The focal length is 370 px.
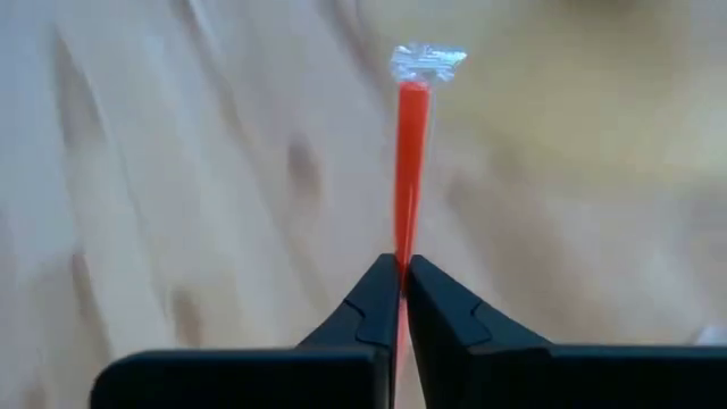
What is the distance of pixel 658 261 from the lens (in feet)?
0.688

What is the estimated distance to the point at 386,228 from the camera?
230 mm

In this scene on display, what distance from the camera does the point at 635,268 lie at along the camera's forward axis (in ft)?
0.689

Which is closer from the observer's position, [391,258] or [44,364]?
[391,258]

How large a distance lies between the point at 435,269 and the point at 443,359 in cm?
2.7

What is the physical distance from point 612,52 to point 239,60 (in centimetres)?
26.3

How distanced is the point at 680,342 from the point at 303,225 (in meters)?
0.222

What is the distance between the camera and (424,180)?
23.7 centimetres

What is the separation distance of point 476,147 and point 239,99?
0.557 ft

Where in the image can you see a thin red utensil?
[406,170]

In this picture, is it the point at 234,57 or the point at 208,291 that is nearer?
the point at 208,291

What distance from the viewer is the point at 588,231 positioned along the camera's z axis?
0.218 m

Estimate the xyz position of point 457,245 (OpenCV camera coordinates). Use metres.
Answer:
(0.052, 0.025, 0.223)

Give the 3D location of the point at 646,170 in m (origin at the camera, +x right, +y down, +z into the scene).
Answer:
(0.168, -0.020, 0.223)

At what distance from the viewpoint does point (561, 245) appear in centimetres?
21.7

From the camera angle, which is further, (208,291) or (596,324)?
(208,291)

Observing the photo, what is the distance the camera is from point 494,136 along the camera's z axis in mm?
238

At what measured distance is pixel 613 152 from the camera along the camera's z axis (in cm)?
22.8
